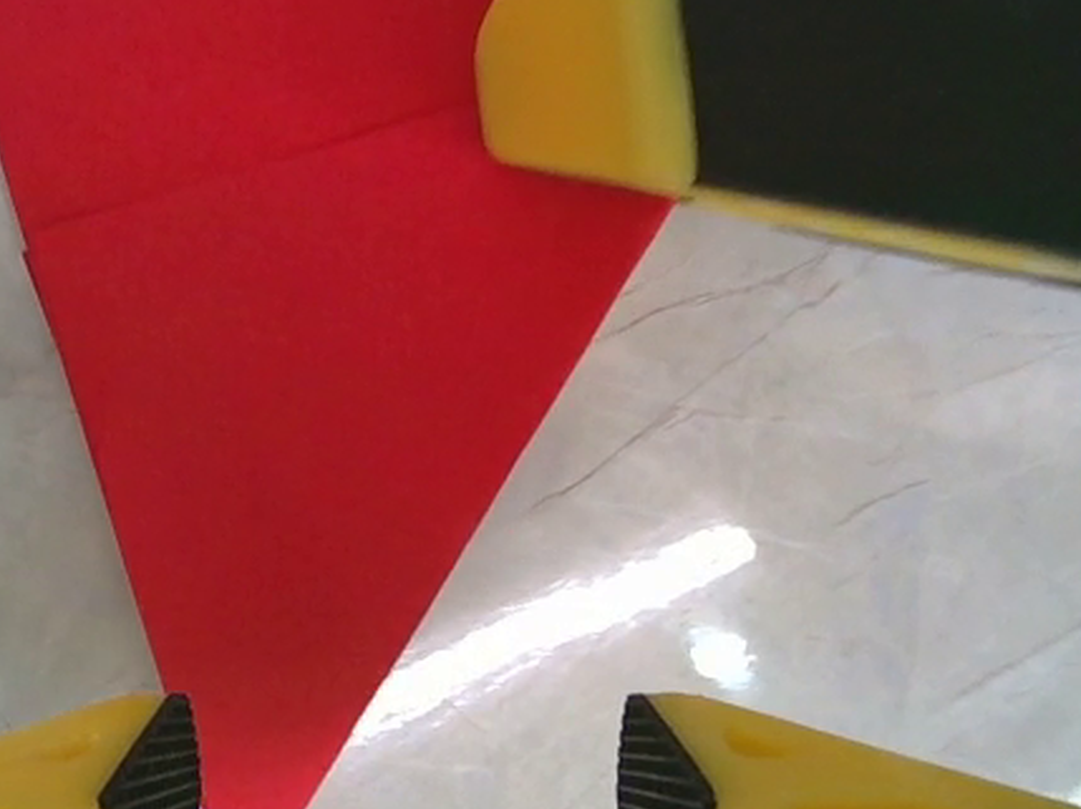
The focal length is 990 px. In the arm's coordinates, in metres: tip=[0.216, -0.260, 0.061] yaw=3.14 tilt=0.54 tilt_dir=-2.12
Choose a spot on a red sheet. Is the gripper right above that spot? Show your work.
Red sheet: pixel (291, 396)
Where the gripper would land: (310, 632)
Error right in the picture ≈ -0.003 m
Error up in the picture ≈ 0.032 m
Picture right, in the arm's axes = (cos(yaw), sin(yaw)) = (cos(3.14), sin(3.14)) = (-1.000, 0.002)
Picture up, in the arm's axes = (-sin(yaw), cos(yaw)) = (-0.002, -1.000)
Move = error right · picture right + error up · picture up = -0.003 · (-1.000, 0.002) + 0.032 · (-0.002, -1.000) = (0.003, -0.032) m
New position = tip + move = (0.216, -0.260) + (0.003, -0.032) = (0.219, -0.292) m
Distance to move = √(0.003² + (-0.032)²) = 0.032 m
Lined up (within 0.02 m)? 0.032 ≥ 0.02, so no
